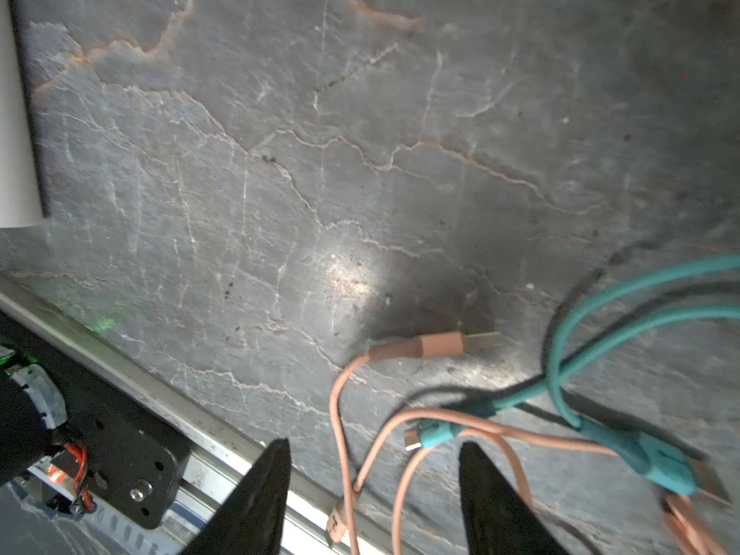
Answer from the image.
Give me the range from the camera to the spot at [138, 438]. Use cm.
Approximately 16.8 cm
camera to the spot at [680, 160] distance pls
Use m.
Approximately 0.089 m
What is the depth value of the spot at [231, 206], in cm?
Approximately 12.9 cm
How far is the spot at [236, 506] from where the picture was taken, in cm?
Approximately 6.1 cm
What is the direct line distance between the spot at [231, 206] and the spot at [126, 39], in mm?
Approximately 68 mm
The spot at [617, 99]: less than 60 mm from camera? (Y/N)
N
